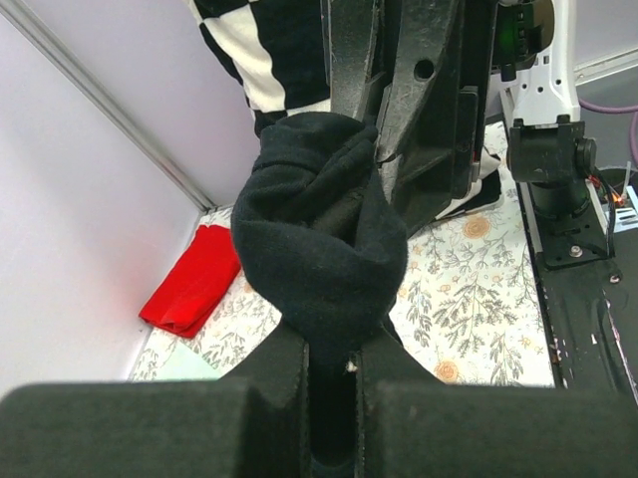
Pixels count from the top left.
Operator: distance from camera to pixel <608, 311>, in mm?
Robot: I'd estimate 444mm.
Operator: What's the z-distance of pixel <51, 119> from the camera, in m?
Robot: Maybe 0.818m.
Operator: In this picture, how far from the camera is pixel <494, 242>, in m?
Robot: Around 0.579m.
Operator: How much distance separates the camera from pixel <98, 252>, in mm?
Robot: I'd estimate 835mm.
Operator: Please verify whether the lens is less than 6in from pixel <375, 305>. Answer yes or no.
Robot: yes
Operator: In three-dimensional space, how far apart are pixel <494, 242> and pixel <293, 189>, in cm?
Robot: They're about 52.3cm apart.
